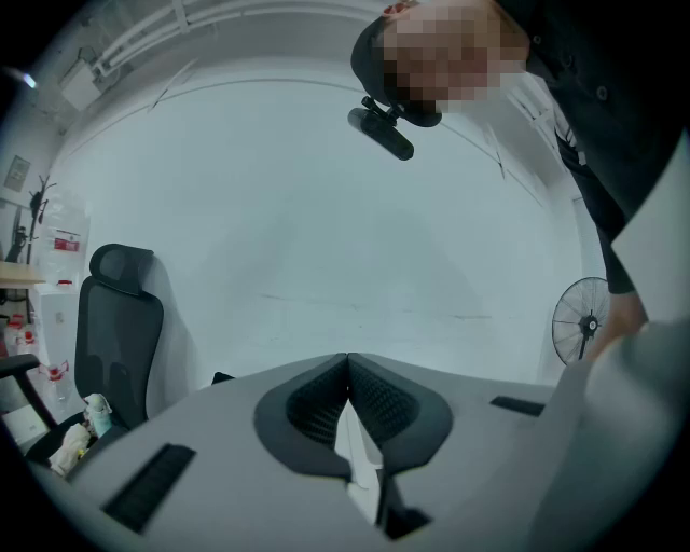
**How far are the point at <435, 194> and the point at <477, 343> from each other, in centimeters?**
Best guess: 74.6 centimeters.

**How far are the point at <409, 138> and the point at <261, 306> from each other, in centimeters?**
Best guess: 90.9 centimeters.

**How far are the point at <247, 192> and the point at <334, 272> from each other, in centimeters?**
Best guess: 39.8 centimeters.

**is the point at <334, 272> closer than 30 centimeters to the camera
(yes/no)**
No

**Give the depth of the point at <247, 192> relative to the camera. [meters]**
It's 0.461 meters away.

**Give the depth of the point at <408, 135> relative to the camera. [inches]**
That's 23.2 inches.

